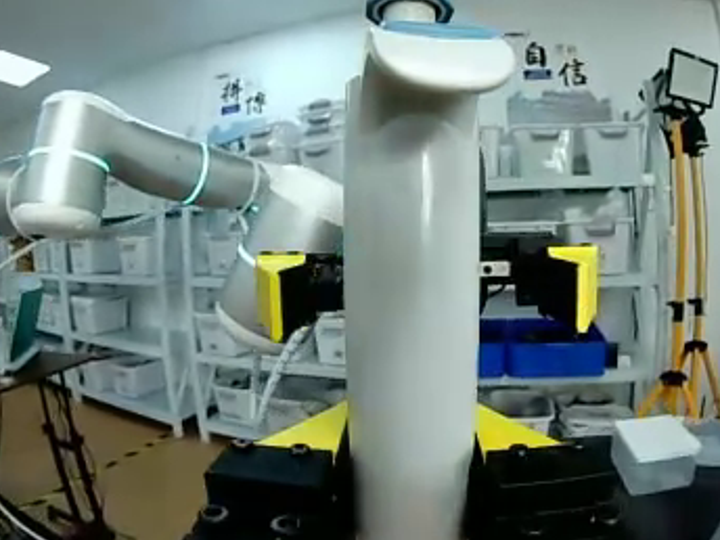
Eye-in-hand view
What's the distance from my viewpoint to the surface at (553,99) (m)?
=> That's 2.111 metres.
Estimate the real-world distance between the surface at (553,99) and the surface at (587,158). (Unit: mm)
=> Straight line: 630 millimetres.
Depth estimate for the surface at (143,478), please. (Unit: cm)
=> Estimated at 185.7 centimetres.
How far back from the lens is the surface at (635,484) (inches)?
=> Roughly 17.8 inches from the viewpoint.
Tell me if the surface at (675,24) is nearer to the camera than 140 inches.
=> Yes.
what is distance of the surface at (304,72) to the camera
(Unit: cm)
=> Roughly 261.3 centimetres.
